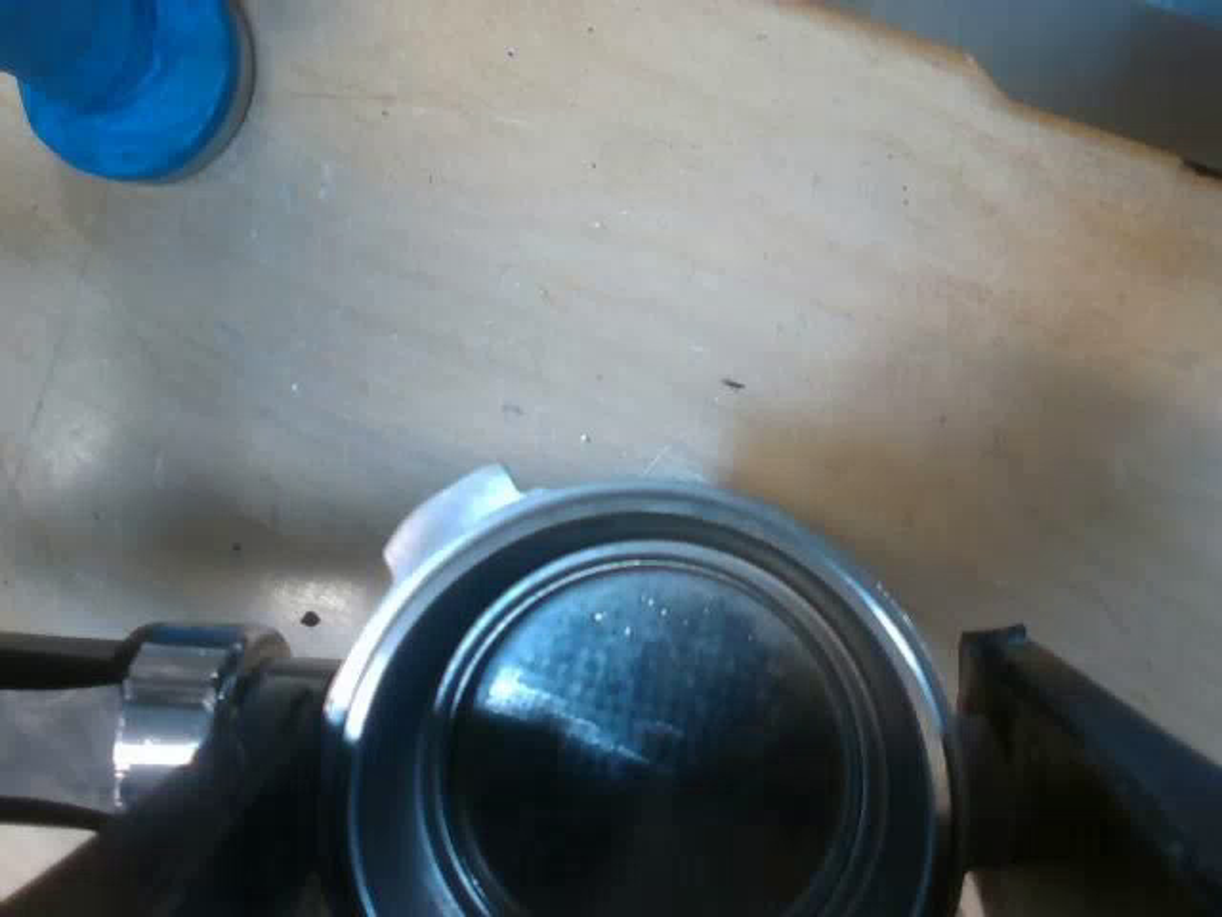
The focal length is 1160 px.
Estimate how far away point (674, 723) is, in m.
0.12
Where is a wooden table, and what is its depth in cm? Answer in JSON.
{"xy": [669, 249], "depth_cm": 23.9}
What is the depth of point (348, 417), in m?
0.25
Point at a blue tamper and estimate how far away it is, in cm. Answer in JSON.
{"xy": [125, 79], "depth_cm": 23.4}
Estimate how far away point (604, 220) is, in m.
0.24
